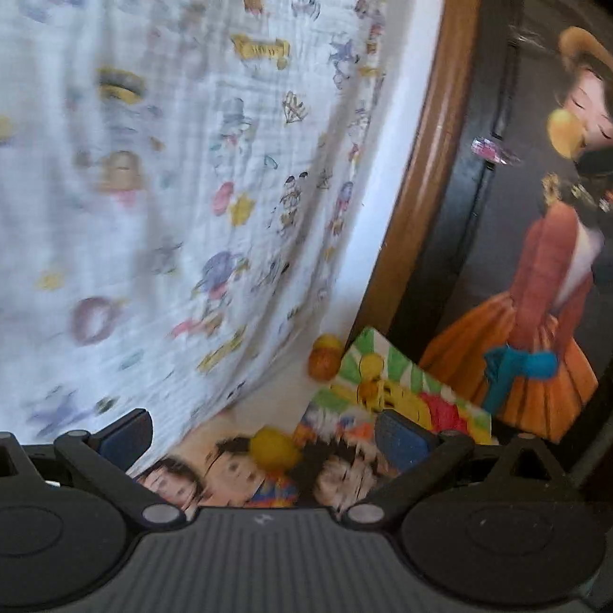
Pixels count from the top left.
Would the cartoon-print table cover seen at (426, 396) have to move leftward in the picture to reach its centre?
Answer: yes
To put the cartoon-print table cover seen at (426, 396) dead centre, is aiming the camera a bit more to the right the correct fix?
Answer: yes
